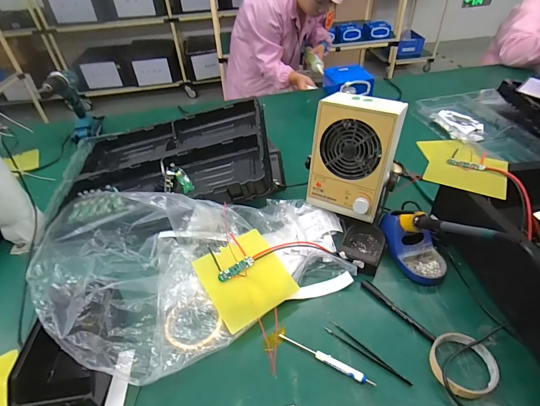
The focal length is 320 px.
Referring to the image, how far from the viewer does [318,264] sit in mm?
589

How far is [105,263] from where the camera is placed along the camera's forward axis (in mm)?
506

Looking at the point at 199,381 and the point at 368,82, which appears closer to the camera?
the point at 199,381

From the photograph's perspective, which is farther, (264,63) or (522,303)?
(264,63)

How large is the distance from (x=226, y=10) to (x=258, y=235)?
2.41 m

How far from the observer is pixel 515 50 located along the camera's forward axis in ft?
3.74

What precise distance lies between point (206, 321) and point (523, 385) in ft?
1.45

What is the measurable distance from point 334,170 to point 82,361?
0.49m

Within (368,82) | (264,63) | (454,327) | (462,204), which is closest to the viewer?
(454,327)

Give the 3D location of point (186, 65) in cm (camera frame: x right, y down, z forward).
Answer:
(-68.0, -112.0, 257.7)

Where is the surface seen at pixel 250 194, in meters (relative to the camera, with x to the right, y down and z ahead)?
(-0.037, -0.016, 0.608)

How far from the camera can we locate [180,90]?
2.68 m

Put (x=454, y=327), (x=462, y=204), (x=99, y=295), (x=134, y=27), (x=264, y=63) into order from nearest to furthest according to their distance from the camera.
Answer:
1. (x=99, y=295)
2. (x=454, y=327)
3. (x=462, y=204)
4. (x=264, y=63)
5. (x=134, y=27)

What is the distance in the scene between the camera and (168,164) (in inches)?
28.21

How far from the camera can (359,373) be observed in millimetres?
435

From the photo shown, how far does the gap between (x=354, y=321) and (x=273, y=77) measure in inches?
44.15

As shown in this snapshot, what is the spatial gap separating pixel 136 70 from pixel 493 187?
8.844 feet

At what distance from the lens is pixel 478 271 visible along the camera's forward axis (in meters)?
0.54

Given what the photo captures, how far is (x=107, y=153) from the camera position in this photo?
871 mm

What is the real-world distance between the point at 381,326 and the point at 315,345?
11.4cm

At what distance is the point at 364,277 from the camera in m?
0.56

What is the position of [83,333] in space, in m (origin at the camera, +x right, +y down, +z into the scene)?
(-0.249, 0.174, 0.421)
